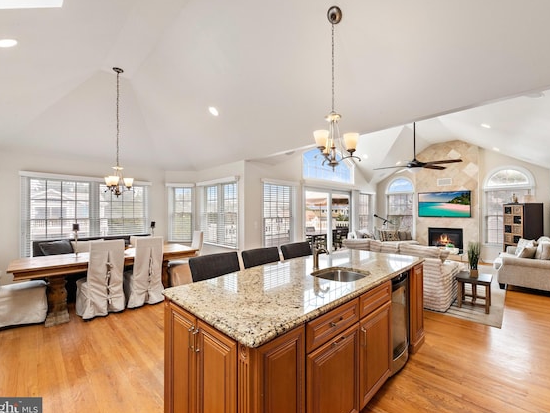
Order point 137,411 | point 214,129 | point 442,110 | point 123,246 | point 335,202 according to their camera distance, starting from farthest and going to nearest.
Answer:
1. point 335,202
2. point 214,129
3. point 123,246
4. point 442,110
5. point 137,411

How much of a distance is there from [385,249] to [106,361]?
14.5 ft

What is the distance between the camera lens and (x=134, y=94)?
486cm

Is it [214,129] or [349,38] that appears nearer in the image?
[349,38]

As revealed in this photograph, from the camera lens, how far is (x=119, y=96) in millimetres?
4749

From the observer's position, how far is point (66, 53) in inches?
127

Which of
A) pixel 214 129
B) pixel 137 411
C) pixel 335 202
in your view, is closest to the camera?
pixel 137 411

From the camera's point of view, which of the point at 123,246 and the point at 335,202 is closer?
the point at 123,246

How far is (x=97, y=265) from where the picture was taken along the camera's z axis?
379 cm

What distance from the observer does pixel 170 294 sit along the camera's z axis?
1733 mm

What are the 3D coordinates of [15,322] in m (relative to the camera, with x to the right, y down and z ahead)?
(-3.24, 1.46, 3.50)

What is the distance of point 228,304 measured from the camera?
152 centimetres

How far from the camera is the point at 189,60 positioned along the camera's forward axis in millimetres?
3611

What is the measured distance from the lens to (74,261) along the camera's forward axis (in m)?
3.80

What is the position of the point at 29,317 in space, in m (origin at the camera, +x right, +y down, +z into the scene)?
(-3.13, 1.43, 3.57)

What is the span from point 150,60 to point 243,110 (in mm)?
1455

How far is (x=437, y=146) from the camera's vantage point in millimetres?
8157

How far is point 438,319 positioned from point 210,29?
4.65 m

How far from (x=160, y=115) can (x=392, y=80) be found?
14.0 feet

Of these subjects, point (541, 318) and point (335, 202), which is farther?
point (335, 202)

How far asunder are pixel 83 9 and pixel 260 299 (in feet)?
10.1

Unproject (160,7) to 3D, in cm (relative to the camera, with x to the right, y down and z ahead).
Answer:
(-122, -216, 293)

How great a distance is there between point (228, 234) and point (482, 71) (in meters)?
5.13
